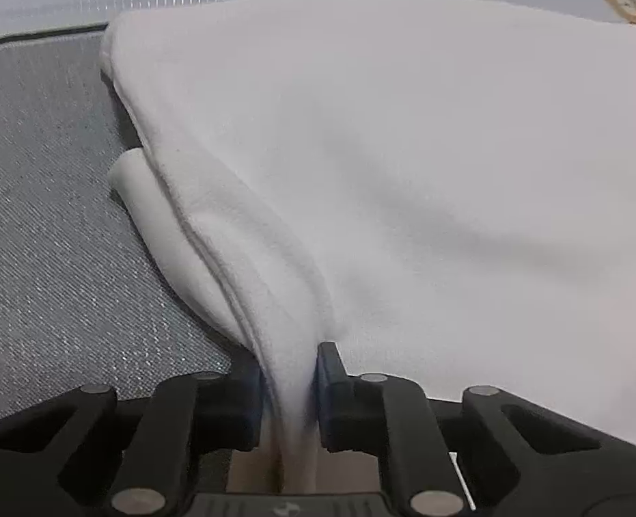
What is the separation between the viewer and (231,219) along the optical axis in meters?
0.154

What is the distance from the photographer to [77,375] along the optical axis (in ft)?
0.514

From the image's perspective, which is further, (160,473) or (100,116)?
(100,116)

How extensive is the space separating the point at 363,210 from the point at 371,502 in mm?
117

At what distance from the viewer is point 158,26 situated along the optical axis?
173 mm

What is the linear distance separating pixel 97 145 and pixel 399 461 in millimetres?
164

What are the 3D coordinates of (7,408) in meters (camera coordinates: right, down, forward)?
(-0.106, 0.053, 0.146)

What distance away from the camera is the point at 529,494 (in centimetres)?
6.2

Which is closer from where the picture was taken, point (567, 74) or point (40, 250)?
point (40, 250)

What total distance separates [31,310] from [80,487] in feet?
0.366

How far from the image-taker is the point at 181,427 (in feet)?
0.264

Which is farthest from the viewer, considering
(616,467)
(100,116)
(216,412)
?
(100,116)

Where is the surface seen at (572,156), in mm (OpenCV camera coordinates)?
(108, -41, 193)

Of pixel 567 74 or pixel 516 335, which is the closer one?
pixel 516 335

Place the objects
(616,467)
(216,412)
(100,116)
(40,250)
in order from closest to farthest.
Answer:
(616,467) < (216,412) < (40,250) < (100,116)

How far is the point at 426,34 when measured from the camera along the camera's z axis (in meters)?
0.198

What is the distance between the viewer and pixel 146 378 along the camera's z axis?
16.3 cm

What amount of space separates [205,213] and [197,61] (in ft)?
0.201

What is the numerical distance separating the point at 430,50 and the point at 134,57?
0.118m

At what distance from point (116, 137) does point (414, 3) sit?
0.141 metres

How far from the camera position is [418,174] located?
173mm

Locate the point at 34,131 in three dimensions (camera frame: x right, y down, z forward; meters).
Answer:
(-0.113, -0.050, 0.176)

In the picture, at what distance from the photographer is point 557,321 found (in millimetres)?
178
